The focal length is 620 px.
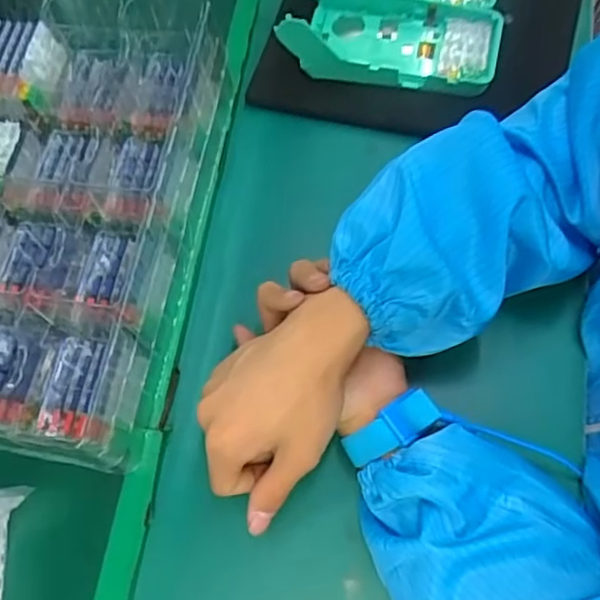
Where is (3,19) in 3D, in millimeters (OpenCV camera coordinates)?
(-237, -224, 486)

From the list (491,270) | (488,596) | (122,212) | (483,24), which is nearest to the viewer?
(488,596)

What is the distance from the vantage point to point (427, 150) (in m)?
0.388

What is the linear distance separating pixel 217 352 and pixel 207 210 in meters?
0.113

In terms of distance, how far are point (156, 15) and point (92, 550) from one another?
1.333ft

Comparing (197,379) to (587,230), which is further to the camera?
(197,379)

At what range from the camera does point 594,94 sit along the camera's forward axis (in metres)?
0.386

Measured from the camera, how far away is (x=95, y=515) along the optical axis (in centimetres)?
44.3

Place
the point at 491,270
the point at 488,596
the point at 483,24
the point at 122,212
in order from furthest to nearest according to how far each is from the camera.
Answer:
the point at 483,24 → the point at 122,212 → the point at 491,270 → the point at 488,596

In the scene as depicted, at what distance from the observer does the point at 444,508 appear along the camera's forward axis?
354 mm

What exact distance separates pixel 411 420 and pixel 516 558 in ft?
0.305

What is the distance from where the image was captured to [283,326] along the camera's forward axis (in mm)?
384

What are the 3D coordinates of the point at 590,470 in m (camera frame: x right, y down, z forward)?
(0.183, 0.108, 0.399)

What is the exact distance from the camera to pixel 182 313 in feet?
1.468

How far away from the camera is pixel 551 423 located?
18.23 inches

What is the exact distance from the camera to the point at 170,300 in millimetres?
447

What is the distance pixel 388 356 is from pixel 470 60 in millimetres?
270

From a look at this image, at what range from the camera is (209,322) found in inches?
19.10

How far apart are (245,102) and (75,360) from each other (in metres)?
0.265

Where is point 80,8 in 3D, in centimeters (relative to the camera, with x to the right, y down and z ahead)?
(-17.0, -22.5, 47.5)

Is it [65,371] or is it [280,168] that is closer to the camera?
[65,371]

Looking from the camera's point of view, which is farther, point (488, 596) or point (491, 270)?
point (491, 270)
